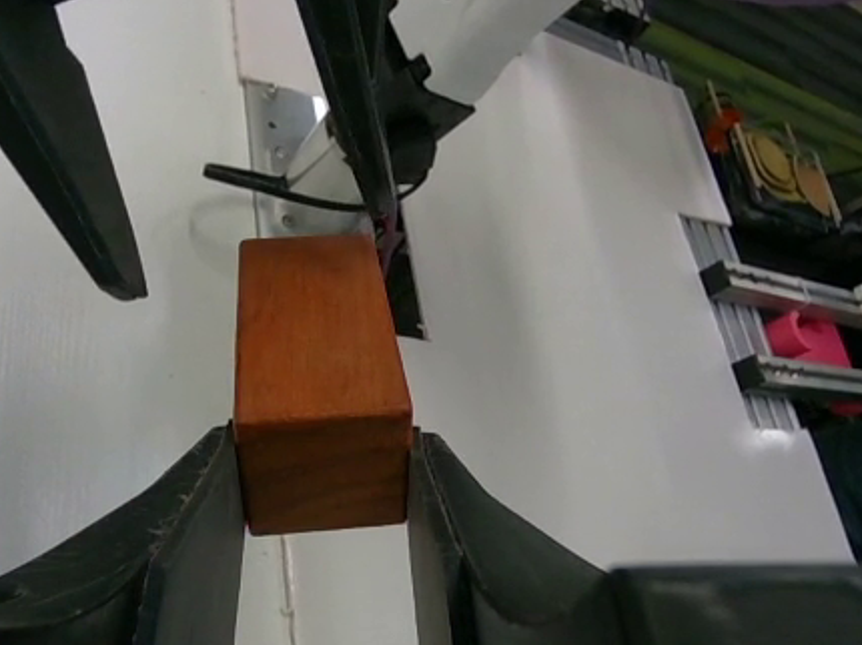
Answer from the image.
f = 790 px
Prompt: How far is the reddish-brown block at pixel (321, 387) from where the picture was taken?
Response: 13.6cm

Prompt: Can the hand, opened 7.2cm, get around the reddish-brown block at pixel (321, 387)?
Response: Yes

